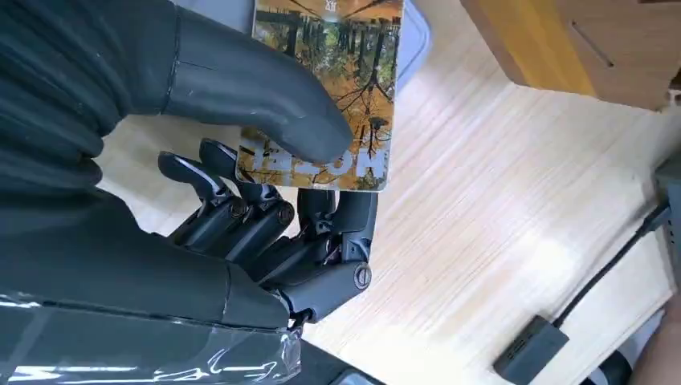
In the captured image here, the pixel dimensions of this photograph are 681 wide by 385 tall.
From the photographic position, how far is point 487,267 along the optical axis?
29.3 cm

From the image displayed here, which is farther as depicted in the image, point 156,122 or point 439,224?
point 439,224

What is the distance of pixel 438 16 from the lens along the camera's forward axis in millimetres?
193

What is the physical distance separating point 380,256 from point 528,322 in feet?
0.70

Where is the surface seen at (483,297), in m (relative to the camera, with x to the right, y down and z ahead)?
(0.127, 0.091, 0.308)

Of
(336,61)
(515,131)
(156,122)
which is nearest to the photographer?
(336,61)

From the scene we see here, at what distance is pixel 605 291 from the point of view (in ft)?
1.27

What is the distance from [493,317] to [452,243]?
0.12 metres

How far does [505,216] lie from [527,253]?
0.06 meters

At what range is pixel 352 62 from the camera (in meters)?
0.12

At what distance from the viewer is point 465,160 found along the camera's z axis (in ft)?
0.78

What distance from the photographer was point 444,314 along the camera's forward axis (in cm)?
29.9

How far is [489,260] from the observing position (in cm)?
29.1

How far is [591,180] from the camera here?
0.974ft

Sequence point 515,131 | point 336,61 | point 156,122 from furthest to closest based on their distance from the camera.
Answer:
1. point 515,131
2. point 156,122
3. point 336,61

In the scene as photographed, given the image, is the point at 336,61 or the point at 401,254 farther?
the point at 401,254

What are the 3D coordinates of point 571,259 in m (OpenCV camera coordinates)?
(0.224, 0.063, 0.336)

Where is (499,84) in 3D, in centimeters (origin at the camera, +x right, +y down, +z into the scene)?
(10.2, -7.2, 22.4)

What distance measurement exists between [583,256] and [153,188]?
1.247 feet

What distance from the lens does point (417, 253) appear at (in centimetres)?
25.7

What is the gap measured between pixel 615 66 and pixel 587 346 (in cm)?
40.3

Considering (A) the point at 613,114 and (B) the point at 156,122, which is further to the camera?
(A) the point at 613,114

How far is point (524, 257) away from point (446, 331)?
0.317 ft
